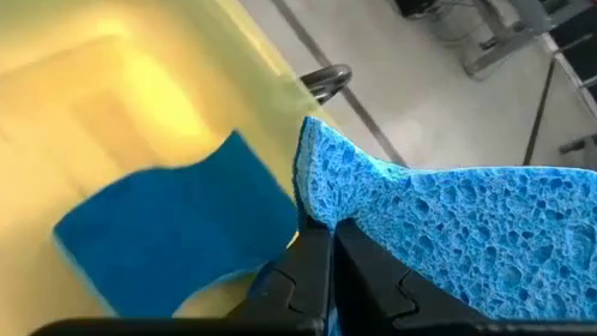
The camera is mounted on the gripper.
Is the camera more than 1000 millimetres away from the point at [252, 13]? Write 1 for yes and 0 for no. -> 1
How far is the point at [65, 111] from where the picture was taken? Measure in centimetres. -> 18.3 centimetres
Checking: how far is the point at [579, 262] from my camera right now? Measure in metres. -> 0.127 metres
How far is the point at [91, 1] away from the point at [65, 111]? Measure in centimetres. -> 6.1 centimetres
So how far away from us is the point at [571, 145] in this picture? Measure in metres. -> 3.390 metres
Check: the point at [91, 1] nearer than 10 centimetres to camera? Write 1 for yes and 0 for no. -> 0
